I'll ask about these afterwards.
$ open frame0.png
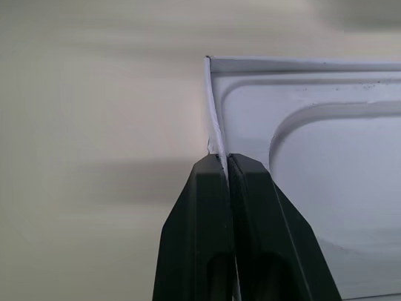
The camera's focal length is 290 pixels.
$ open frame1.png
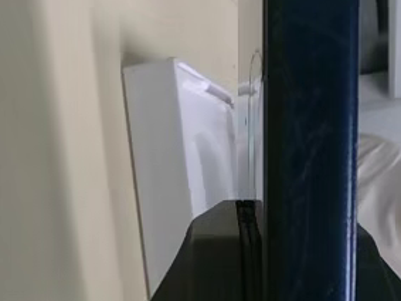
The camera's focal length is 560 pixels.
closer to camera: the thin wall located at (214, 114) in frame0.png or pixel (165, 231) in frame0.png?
pixel (165, 231) in frame0.png
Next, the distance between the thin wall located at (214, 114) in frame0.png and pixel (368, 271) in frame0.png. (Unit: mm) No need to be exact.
72
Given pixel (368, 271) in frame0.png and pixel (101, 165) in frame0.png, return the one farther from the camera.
pixel (101, 165) in frame0.png
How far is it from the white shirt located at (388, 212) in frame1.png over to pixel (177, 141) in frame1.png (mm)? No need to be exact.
817
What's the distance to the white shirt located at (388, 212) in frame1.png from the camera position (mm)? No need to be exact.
957
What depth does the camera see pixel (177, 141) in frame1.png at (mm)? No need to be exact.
222
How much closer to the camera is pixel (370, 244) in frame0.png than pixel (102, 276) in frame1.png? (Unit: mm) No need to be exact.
80
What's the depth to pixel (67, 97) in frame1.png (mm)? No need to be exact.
173
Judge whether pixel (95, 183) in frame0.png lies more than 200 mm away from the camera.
No
